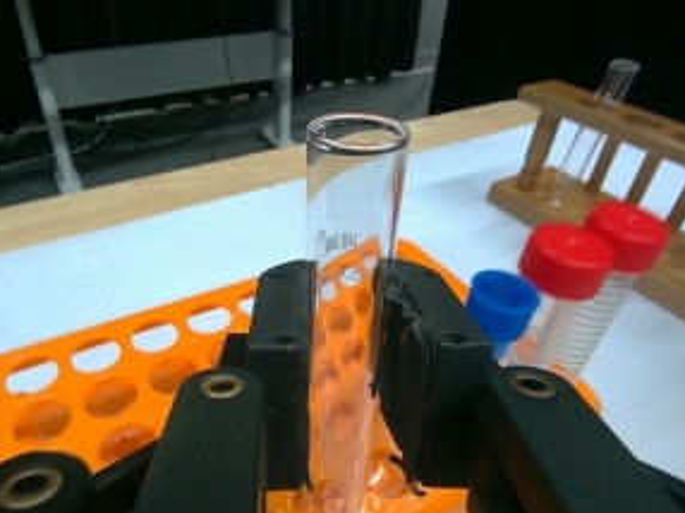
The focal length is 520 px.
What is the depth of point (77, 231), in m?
0.378
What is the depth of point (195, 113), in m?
2.137
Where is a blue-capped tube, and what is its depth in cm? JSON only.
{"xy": [504, 305], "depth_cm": 12.1}
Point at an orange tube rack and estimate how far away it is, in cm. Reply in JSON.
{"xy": [29, 408], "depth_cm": 17.5}
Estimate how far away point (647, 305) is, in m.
0.303
